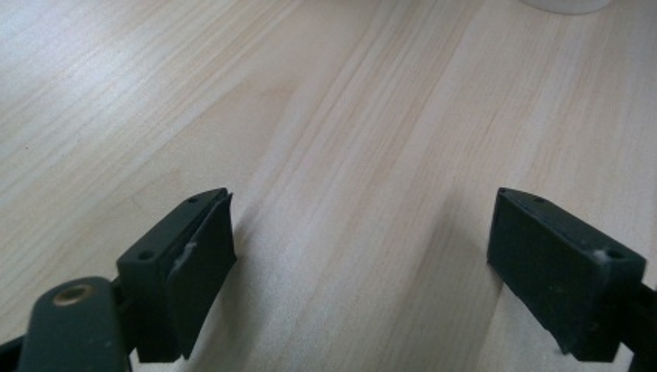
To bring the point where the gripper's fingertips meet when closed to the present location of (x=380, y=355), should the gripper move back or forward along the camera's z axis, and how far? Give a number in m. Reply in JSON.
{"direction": "back", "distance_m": 0.022}

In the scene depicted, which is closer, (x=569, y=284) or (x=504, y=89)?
(x=569, y=284)

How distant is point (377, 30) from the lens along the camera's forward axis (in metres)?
0.152

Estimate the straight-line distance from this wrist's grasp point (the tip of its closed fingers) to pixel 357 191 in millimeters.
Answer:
6

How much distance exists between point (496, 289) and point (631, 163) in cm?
7.2

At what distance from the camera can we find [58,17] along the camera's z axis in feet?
0.510

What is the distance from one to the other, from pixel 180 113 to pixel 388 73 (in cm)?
8.4

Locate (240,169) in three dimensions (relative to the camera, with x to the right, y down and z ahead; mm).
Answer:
(-31, -6, 118)

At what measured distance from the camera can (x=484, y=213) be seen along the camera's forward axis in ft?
0.363

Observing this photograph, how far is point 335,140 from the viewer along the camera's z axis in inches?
4.88

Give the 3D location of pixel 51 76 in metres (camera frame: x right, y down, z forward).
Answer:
(-0.116, -0.046, 0.139)

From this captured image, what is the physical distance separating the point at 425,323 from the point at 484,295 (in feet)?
0.065

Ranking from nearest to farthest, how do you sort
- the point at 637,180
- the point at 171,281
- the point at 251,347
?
the point at 171,281 → the point at 251,347 → the point at 637,180

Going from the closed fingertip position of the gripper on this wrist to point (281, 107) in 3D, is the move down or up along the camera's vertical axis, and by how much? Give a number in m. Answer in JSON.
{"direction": "up", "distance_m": 0.038}

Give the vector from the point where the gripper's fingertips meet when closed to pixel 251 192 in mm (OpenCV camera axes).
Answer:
(-36, -5, 0)

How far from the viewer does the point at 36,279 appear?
0.100 meters

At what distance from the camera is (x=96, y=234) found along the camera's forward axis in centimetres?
10.6

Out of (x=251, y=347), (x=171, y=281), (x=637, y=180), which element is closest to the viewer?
(x=171, y=281)

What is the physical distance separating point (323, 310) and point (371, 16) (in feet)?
0.430

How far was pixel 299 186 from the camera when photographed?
0.115 m

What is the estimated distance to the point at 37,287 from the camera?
10.0 cm

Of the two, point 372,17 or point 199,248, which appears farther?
point 372,17

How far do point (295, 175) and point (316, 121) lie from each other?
2.5 centimetres

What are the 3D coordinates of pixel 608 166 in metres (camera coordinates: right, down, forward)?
(0.099, -0.007, 0.118)

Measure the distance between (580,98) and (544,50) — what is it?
0.093 feet

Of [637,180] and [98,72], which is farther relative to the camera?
[98,72]

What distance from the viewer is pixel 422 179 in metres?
0.116
